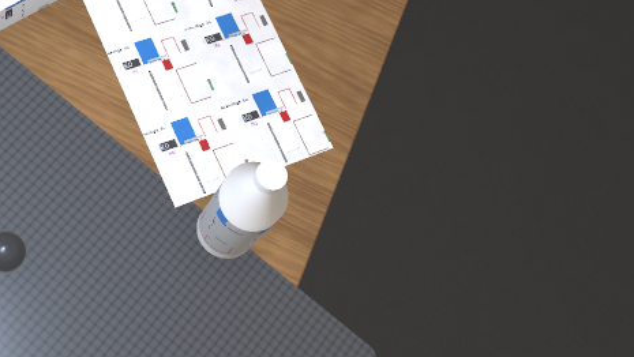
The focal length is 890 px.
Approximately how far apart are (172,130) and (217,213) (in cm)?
16.5

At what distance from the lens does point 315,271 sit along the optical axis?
1874 millimetres

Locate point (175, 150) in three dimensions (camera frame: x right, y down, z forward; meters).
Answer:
(-0.162, -0.032, 1.013)

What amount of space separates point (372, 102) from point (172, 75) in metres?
1.052

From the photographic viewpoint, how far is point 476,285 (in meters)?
1.984

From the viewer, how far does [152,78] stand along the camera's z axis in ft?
3.388

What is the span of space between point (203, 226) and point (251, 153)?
0.127 m

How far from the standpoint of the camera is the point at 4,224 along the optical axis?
92.4 cm

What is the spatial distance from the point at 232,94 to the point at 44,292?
12.70 inches

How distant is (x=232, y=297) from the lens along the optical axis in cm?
97.9

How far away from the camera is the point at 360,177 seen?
1.979 meters

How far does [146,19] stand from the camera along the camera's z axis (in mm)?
1055

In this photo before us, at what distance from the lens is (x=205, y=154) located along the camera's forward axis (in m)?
1.023

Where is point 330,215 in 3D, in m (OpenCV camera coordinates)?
(0.028, 0.080, 1.926)
